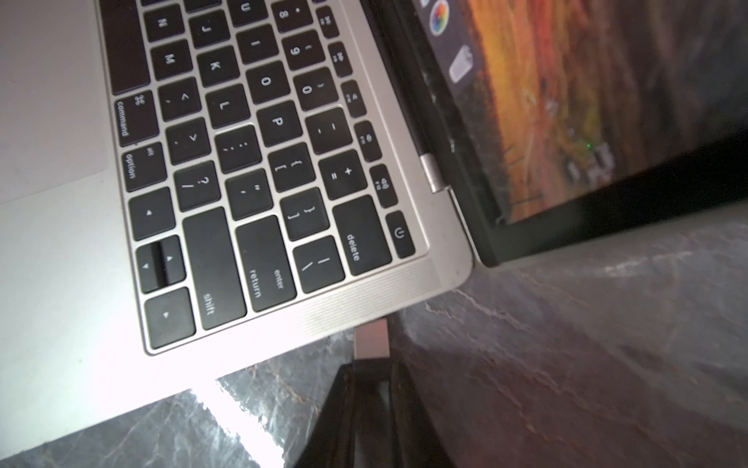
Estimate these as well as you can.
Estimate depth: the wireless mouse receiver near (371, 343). The camera sees the wireless mouse receiver near (371, 343) at a depth of 0.095m.
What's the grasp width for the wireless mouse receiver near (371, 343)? The real-world width of the wireless mouse receiver near (371, 343) is close to 0.012m.
